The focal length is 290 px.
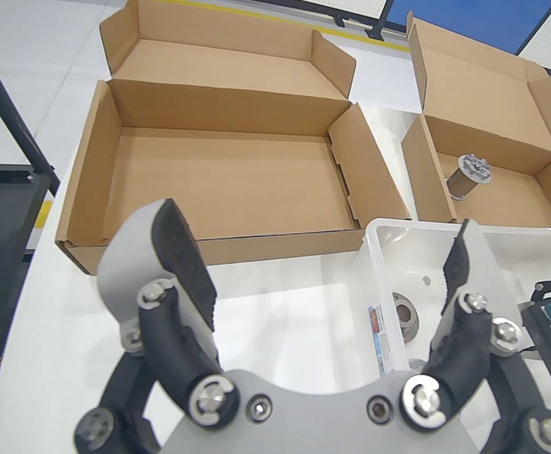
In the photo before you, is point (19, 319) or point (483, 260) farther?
point (19, 319)

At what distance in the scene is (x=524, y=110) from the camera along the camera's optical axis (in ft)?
1.591

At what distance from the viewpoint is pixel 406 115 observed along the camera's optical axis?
0.526 m

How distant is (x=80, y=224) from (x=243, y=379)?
25.3 cm

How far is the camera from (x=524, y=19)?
67.82 inches

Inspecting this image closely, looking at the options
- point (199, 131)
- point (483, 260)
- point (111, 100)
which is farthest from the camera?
point (199, 131)

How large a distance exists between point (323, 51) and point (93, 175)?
407mm

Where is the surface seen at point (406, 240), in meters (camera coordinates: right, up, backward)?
(0.133, -0.014, -0.283)

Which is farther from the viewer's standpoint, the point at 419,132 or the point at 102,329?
the point at 419,132

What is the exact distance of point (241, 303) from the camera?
0.994 ft

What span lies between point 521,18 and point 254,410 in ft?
9.482

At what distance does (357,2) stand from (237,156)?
195.6cm

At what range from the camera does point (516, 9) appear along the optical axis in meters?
1.669

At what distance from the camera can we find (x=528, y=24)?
1754 mm

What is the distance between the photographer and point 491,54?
1.703 feet

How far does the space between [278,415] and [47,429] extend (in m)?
0.274

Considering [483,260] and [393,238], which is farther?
[393,238]

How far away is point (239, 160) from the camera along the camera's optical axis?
39.4 centimetres

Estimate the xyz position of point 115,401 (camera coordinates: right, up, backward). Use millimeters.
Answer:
(-42, -46, -81)

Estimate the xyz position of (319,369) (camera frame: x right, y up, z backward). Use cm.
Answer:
(4.3, -13.8, -28.2)

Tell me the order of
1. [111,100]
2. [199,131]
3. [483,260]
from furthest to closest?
[199,131] > [111,100] > [483,260]

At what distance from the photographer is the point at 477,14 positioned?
1712mm

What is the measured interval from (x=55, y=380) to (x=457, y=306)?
30.9 cm
